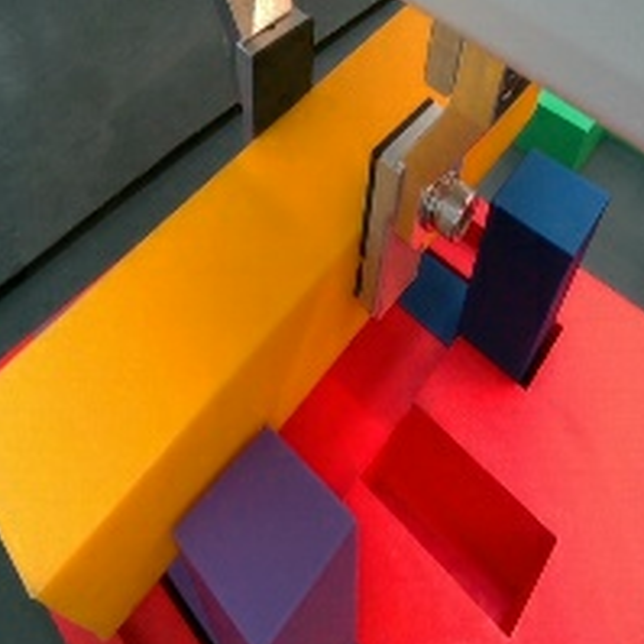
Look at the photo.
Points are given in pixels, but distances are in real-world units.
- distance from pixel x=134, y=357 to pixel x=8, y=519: 1.2 in
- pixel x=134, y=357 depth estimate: 4.1 in
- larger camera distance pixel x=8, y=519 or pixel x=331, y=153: pixel x=331, y=153
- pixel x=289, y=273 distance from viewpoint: 4.6 in
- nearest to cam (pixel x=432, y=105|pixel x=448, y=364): pixel x=432, y=105
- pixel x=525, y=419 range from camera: 7.9 in
